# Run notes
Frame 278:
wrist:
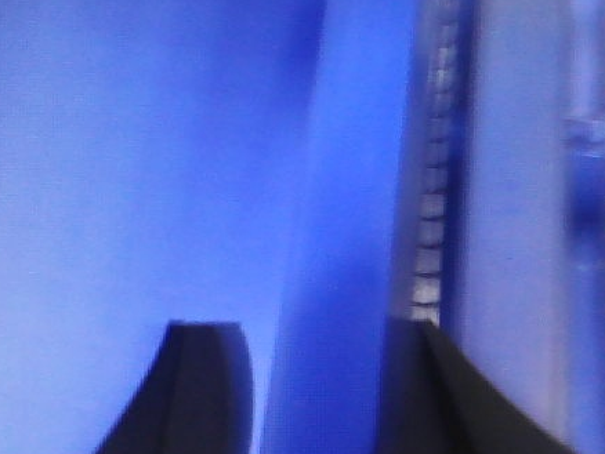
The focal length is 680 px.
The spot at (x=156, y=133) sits 27.6 cm from the camera.
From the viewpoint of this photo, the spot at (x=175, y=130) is 27.7 cm away.
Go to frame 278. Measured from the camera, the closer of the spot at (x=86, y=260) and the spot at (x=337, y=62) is the spot at (x=337, y=62).
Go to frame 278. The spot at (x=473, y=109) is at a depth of 26.2 cm.
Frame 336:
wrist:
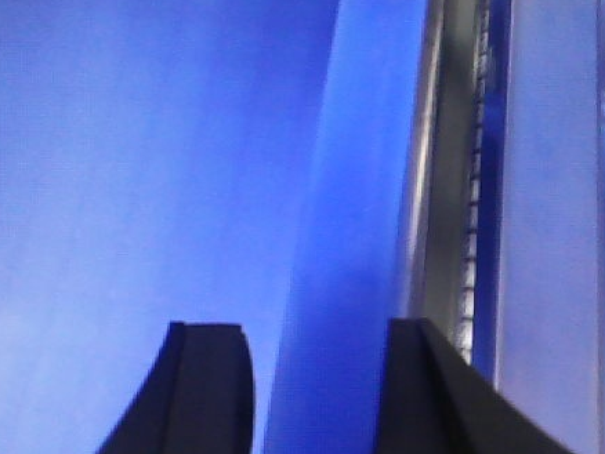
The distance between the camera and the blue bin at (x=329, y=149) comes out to 15.9 cm.
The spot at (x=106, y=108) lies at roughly 29.2 cm from the camera.
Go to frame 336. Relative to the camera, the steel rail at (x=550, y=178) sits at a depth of 26.5 cm.
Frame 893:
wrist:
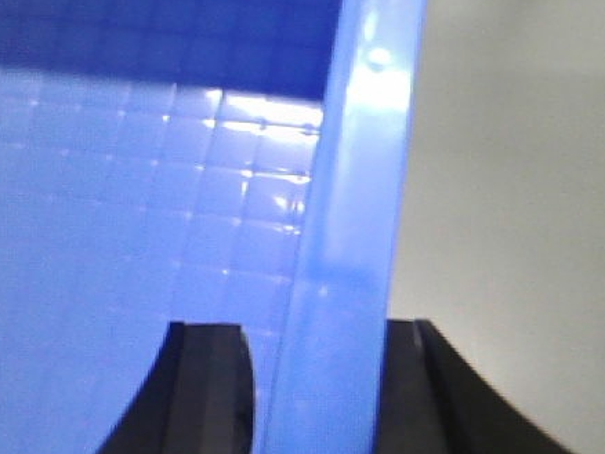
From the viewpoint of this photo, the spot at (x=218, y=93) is 29.7 cm away.
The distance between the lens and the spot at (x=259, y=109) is 29.3 cm.
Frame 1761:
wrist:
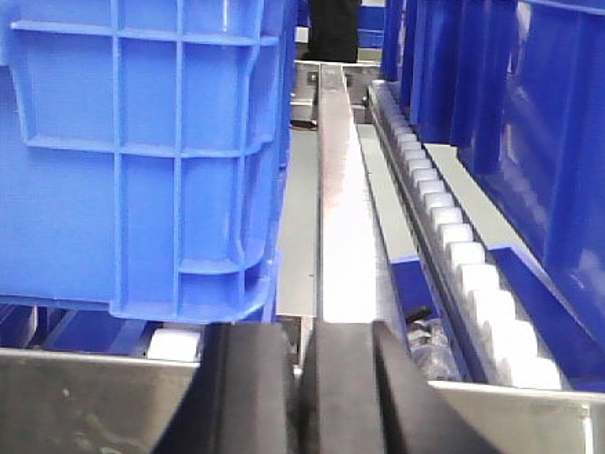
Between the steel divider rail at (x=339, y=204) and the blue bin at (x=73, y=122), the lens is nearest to the blue bin.
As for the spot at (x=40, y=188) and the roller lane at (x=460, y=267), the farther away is the roller lane at (x=460, y=267).
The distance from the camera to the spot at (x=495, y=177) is 54.9 cm.
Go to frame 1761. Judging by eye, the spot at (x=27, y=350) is 27.5 cm from the camera.
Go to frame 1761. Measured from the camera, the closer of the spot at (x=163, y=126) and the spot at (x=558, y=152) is the spot at (x=163, y=126).
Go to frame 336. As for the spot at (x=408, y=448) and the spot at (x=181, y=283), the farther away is the spot at (x=181, y=283).
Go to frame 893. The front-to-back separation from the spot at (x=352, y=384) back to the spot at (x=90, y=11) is 20.3 cm.
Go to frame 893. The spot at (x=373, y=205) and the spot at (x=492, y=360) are 116.9 cm apart.
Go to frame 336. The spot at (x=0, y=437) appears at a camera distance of 25.7 cm.
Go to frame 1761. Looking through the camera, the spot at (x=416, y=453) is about 7.7 cm away.
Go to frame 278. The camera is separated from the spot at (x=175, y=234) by 26.8 cm.
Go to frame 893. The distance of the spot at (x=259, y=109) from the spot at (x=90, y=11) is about 10.0 cm.
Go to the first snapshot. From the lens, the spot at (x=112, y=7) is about 28.9 cm away.
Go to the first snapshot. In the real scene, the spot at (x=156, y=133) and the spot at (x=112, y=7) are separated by 6.3 cm, point to point.
